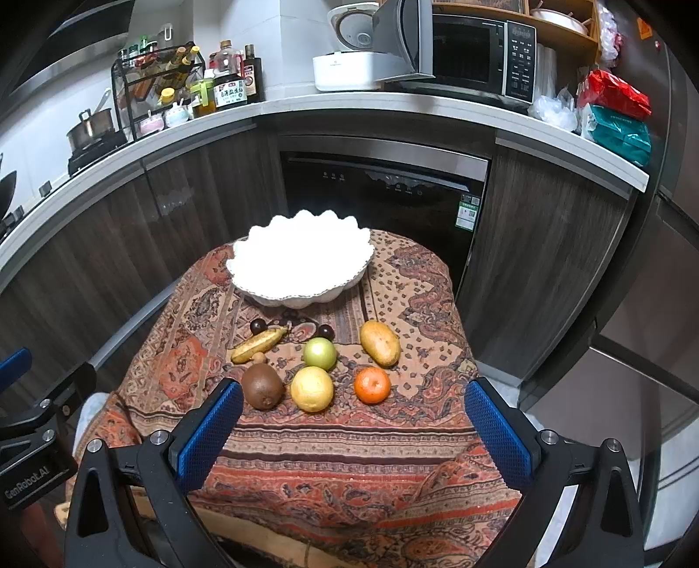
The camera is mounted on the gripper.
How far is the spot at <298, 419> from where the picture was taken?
Roughly 32.7 cm
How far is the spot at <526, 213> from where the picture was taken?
Roughly 46.4 cm
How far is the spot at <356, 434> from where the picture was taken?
Roughly 31.2 cm
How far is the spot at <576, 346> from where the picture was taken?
Roughly 50.1 cm
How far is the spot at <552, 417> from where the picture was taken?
Roughly 54.0 cm
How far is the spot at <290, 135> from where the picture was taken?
Roughly 65.5 cm
